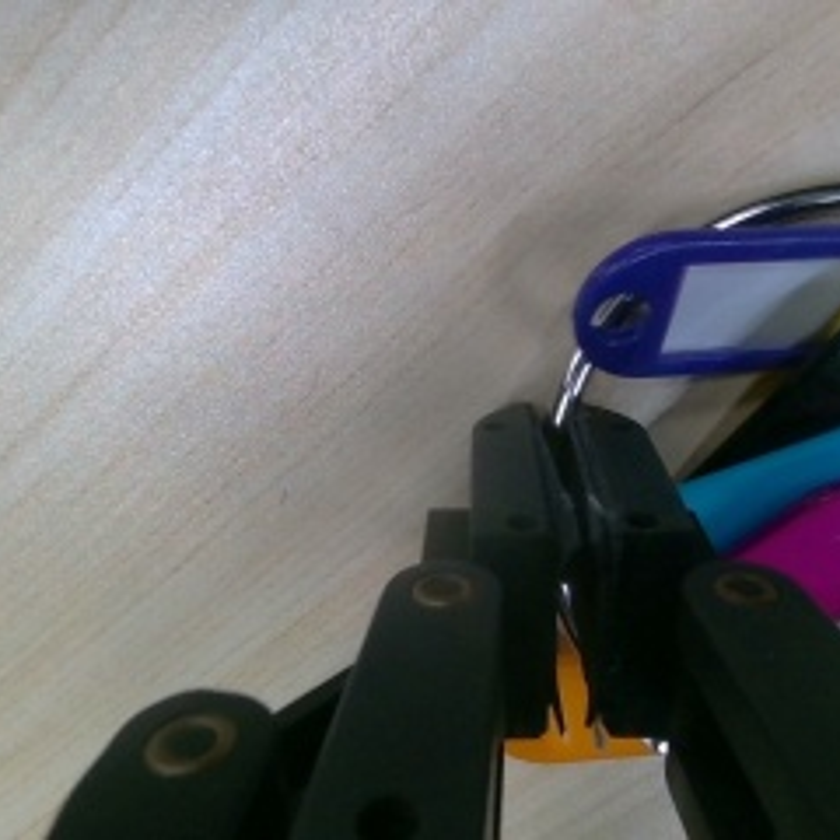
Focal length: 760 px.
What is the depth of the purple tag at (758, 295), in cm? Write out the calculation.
Actual size ≈ 1.7 cm
Edges: (756, 230), (762, 370)
Apparent size = √((762 − 756)² + (370 − 230)²) = 140 px
Depth = focal length × actual size ÷ apparent size = 760 × 1.7 ÷ 140 = 9.2 cm
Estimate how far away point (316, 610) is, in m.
0.12
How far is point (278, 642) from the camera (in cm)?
11.7
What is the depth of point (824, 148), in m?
0.10
